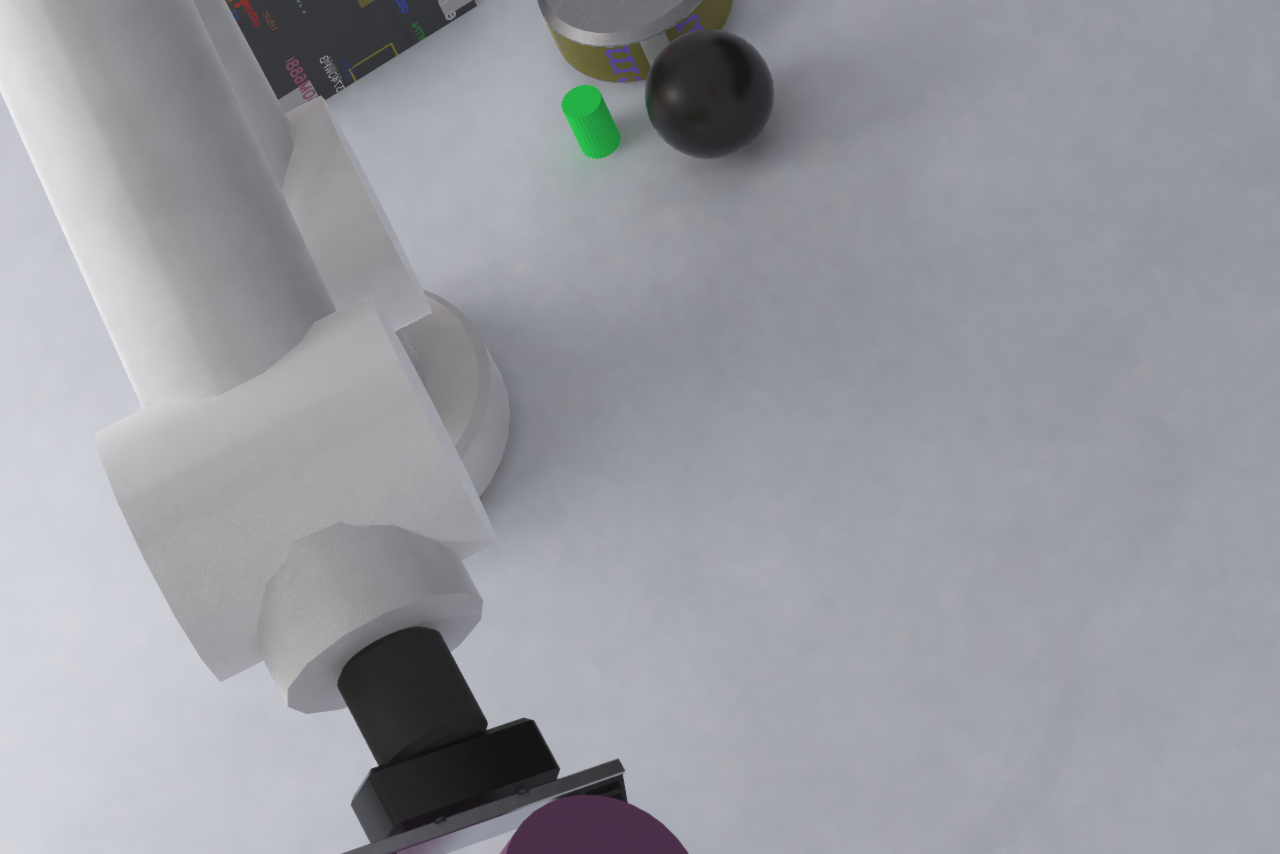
The cap at (x=591, y=121) and the ball at (x=709, y=94): distance?
Options: 0.14 meters | 0.07 meters
0.07 meters

Say how far the surface at (x=287, y=334) is from the surface at (x=558, y=60).
Options: 1.06 meters | 0.49 meters
0.49 meters

The surface at (x=287, y=334) and the cap at (x=591, y=121): which of them is farther from the lens?
Options: the surface at (x=287, y=334) | the cap at (x=591, y=121)
the cap at (x=591, y=121)

Say which is nearer to the lens: the ball at (x=709, y=94) or the surface at (x=105, y=7).
Options: the surface at (x=105, y=7) | the ball at (x=709, y=94)
the surface at (x=105, y=7)

Let me know the depth of the surface at (x=479, y=189).
Options: 3.53 meters | 1.09 meters | 1.97 meters | 6.35 meters
1.97 meters

How far is the surface at (x=765, y=79) from where the picture was taken?
Options: 3.53 meters | 1.91 meters
1.91 meters

